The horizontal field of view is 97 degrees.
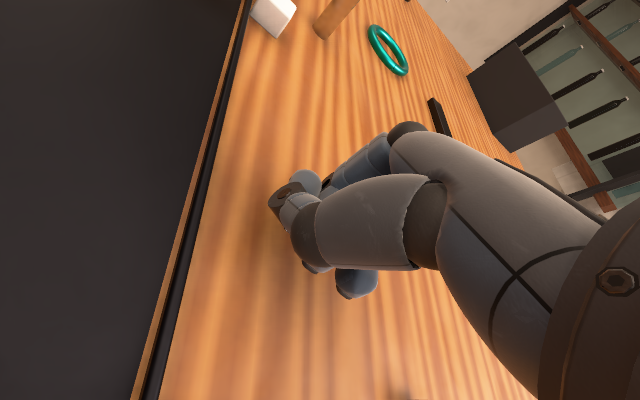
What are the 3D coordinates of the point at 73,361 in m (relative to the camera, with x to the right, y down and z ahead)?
(-0.073, 0.048, 0.085)

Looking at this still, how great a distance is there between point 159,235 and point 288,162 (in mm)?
90

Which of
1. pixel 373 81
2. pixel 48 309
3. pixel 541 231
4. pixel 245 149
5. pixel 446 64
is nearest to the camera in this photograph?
pixel 541 231

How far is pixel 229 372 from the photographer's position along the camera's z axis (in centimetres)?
11.0

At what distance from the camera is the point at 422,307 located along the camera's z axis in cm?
21.4

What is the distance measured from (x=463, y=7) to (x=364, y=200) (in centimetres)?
463.6

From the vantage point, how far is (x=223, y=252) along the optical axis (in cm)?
12.9

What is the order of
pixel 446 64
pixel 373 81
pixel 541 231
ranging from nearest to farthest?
pixel 541 231, pixel 373 81, pixel 446 64

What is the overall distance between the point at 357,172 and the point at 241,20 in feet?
0.527

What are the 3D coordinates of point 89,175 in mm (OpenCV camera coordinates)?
(-87, -9, 107)

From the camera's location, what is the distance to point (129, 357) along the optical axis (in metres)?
0.093

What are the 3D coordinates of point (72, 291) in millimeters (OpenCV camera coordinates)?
(-79, 29, 91)

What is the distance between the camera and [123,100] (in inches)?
5.05

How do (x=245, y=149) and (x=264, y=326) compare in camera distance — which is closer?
(x=264, y=326)

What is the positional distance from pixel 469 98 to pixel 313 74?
2.162ft

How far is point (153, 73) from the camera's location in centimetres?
14.4

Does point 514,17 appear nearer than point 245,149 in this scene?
No

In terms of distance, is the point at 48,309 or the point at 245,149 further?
the point at 245,149

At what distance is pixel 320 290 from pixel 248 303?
0.144ft

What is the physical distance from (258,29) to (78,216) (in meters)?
0.192

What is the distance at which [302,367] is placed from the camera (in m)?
0.131

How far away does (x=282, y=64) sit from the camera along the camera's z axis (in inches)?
8.92

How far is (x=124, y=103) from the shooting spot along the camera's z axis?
128 millimetres
